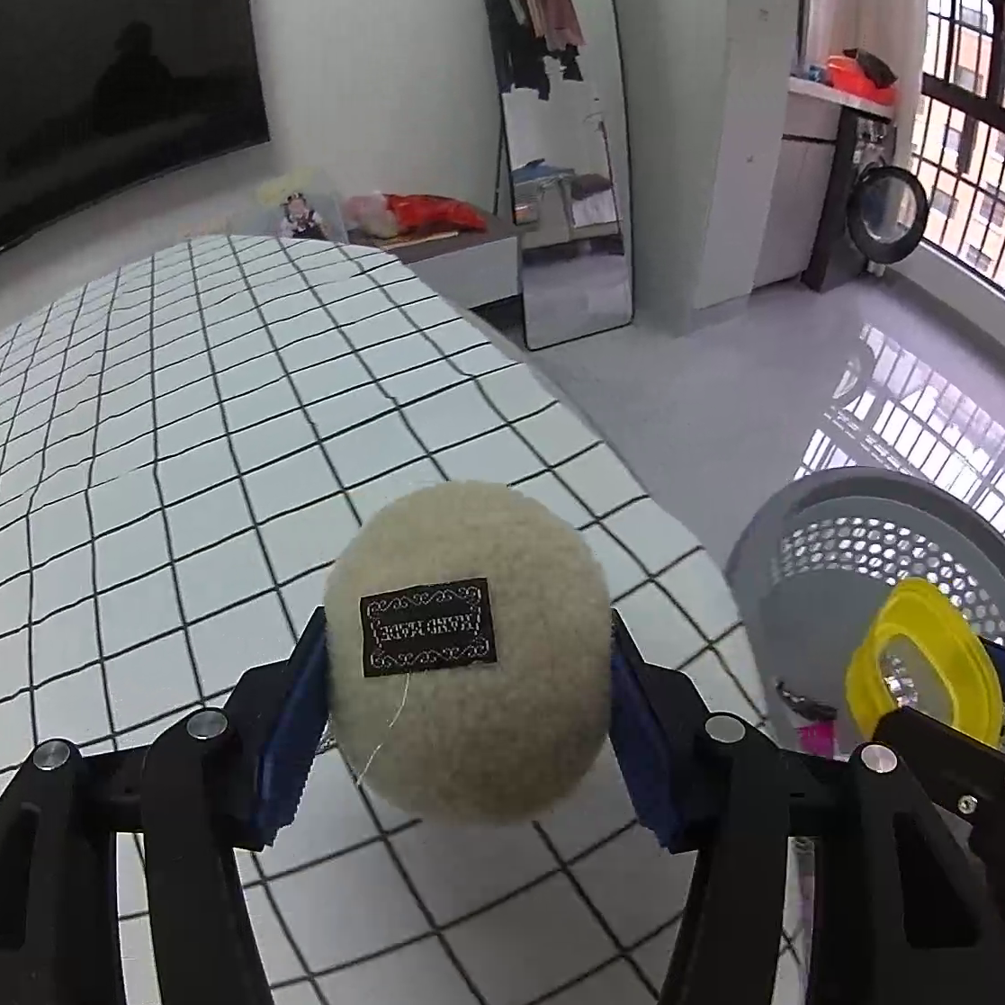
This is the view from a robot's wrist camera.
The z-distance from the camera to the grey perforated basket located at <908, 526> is 30.0 centimeters.
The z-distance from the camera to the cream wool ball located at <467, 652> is 9.3 centimeters.
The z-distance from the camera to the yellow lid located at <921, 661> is 14.4 centimeters.
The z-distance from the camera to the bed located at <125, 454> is 29.4 centimeters.
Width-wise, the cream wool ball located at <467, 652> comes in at 5.4 centimeters.
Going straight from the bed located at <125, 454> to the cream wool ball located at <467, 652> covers 29.5 centimeters.
